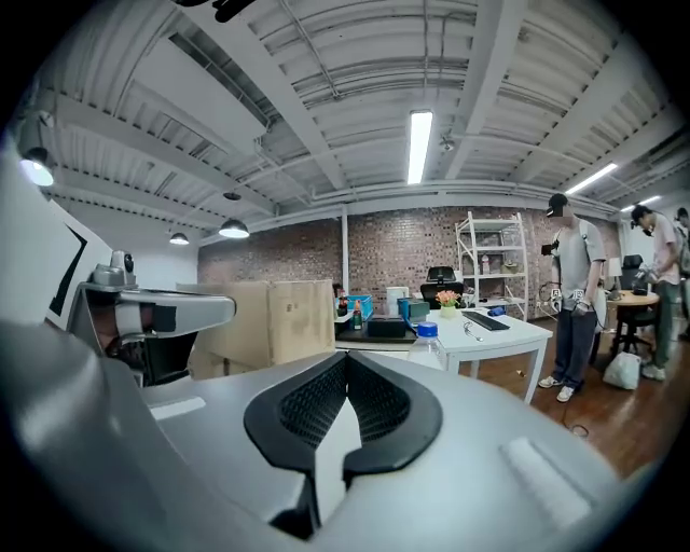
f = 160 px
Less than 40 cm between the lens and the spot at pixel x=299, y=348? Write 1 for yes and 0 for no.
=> 1
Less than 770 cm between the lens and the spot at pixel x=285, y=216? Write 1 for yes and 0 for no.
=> 1
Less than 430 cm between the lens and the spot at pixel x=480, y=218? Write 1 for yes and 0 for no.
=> 1
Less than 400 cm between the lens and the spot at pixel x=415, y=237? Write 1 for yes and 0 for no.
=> 1
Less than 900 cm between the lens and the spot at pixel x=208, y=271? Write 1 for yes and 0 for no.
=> 1
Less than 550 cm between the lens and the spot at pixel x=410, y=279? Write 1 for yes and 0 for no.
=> 1
